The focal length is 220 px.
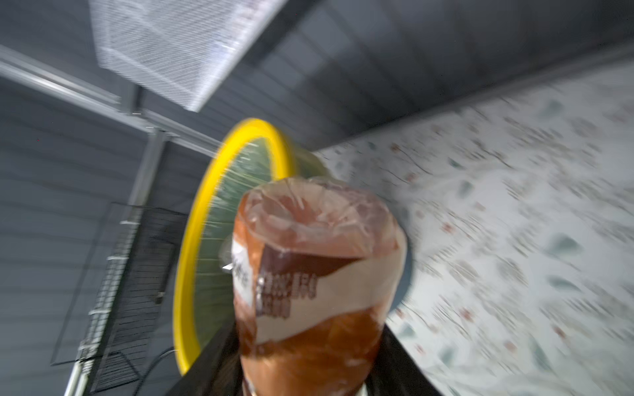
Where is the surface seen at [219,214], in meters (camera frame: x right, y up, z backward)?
(-0.140, -0.032, -0.361)

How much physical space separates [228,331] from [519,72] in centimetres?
49.4

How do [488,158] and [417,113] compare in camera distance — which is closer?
[488,158]

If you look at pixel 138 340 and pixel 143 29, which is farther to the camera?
pixel 138 340

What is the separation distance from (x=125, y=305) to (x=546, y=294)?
854mm

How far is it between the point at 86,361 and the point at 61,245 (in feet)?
0.894

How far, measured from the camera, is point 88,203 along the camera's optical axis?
57.5 centimetres

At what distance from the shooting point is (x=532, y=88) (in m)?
0.315

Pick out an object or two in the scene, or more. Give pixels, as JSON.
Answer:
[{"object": "brown-labelled bottle", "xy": [319, 274]}]

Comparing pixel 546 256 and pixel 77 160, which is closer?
pixel 546 256

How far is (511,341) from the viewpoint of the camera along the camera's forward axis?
0.878 ft

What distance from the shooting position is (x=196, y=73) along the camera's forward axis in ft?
0.838

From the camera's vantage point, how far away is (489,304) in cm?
29.0

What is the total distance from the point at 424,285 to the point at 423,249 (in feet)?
0.172

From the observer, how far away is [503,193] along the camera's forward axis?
1.013 ft

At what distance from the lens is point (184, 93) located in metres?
0.295

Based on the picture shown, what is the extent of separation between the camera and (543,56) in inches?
12.29

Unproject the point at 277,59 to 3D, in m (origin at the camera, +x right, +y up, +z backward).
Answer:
(-0.049, 0.220, -0.388)
